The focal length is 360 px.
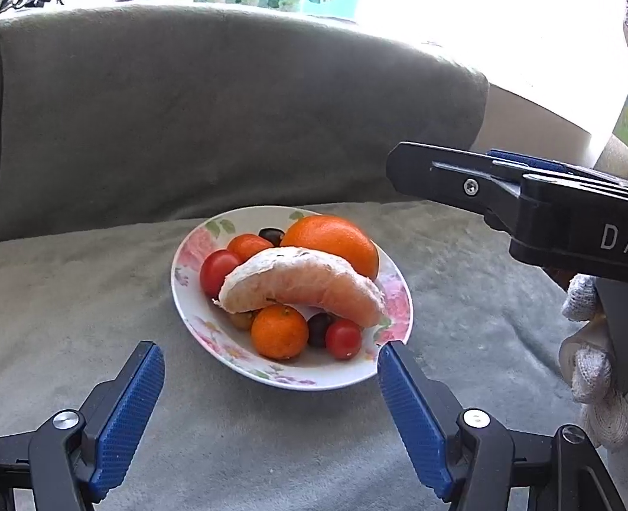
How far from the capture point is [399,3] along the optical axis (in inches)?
44.02

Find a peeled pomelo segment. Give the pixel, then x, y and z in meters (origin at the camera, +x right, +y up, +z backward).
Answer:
[308,284], at (-0.003, -0.018, -0.226)

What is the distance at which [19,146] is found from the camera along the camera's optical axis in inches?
8.56

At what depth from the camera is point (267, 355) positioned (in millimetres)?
222

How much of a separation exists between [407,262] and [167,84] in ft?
0.920

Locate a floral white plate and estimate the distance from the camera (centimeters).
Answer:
[388,331], 25.5 centimeters

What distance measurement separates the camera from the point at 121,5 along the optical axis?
202 millimetres

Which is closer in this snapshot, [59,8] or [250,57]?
[59,8]

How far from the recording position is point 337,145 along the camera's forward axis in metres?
0.391

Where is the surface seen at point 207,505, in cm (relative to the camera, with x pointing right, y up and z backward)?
(-5.3, -13.4, -15.4)

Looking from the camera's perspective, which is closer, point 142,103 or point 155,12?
point 155,12

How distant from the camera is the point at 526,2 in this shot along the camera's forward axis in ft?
4.119

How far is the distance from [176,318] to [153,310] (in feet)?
0.061

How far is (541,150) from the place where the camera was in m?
0.654

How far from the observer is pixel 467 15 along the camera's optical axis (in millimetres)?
1224

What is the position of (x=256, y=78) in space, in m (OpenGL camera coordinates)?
(-0.048, 0.159, -0.296)

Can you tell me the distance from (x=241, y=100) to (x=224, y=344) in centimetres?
21.6

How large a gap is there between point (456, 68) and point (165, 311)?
0.435 metres

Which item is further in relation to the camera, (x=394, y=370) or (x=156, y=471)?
(x=156, y=471)
